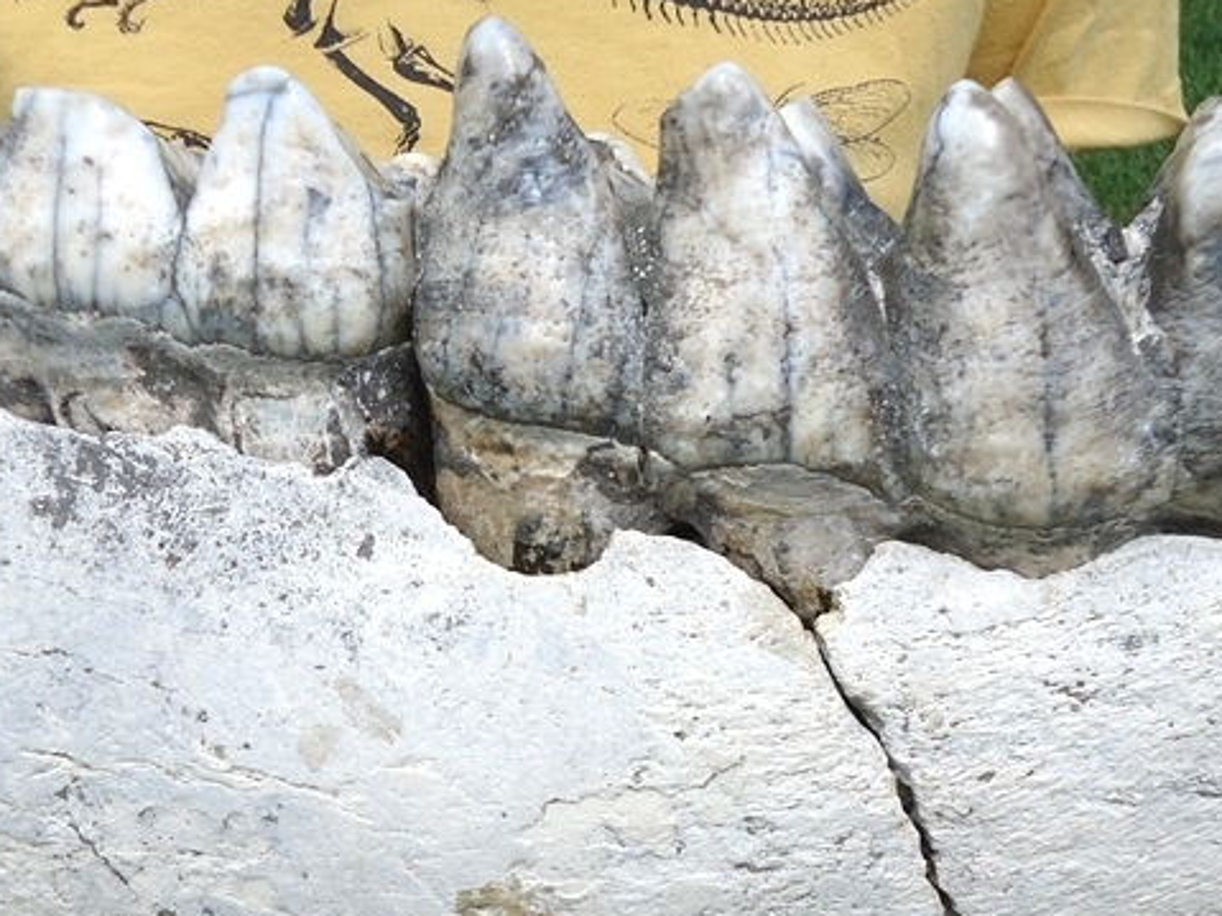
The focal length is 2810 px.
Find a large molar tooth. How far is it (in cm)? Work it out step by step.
Location: (529, 320)
Edge pixels: (503, 24), (549, 570)
Size in pixels = √((549 − 503)² + (570 − 24)²) = 548 px
True size ≈ 9.4 cm
Distance = focal length × true size / size in pixels = 2810 × 9.4 / 548 = 48.2 cm
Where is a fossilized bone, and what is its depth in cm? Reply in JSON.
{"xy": [628, 702], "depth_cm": 49.5}
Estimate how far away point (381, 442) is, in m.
0.513
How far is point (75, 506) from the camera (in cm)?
50.7
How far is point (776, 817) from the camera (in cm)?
50.2
